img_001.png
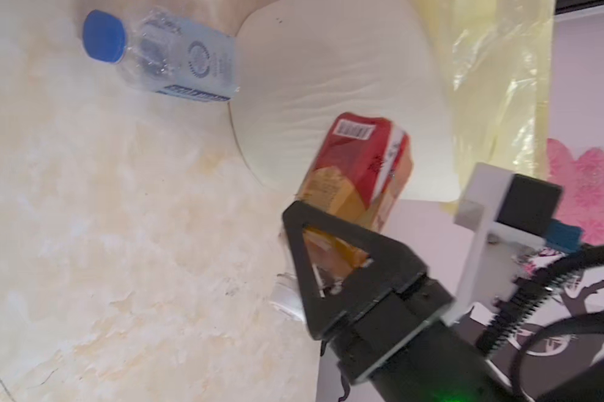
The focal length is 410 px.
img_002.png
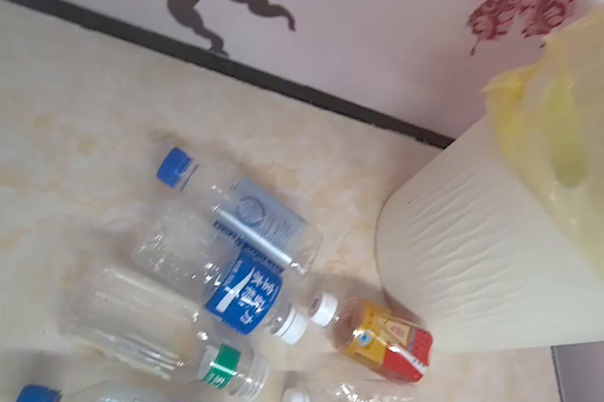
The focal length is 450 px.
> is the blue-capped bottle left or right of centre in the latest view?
left
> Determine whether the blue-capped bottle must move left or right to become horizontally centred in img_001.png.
right
